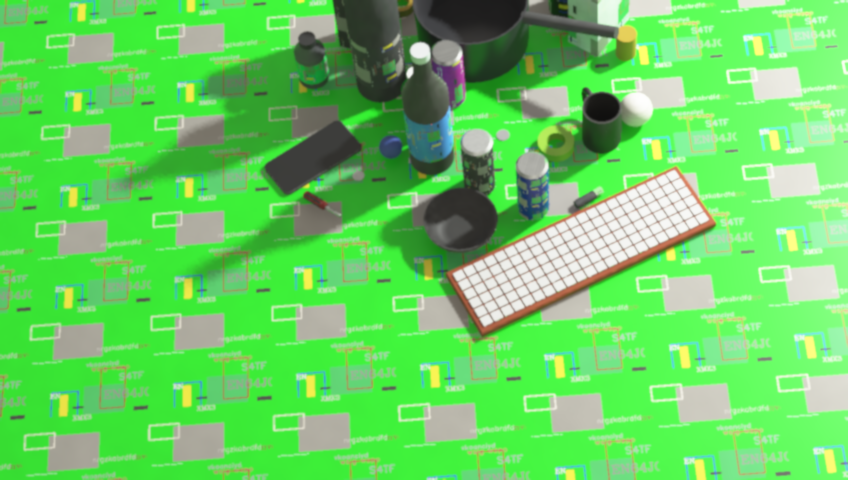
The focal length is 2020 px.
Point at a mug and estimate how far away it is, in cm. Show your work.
Pixel: (601, 121)
Edge pixels: (601, 91), (601, 153)
Size in pixels = 153 - 91 = 62 px
Actual size: about 10.5 cm
Depth = focal length * actual size / size in pixels = 2020 * 10.5 / 62 = 342.1 cm
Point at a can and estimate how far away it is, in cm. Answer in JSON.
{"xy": [478, 161], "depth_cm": 329.1}
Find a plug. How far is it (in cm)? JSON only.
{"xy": [588, 197], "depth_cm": 335.8}
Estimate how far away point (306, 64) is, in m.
3.467
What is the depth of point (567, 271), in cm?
328.3
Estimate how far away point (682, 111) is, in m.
3.452
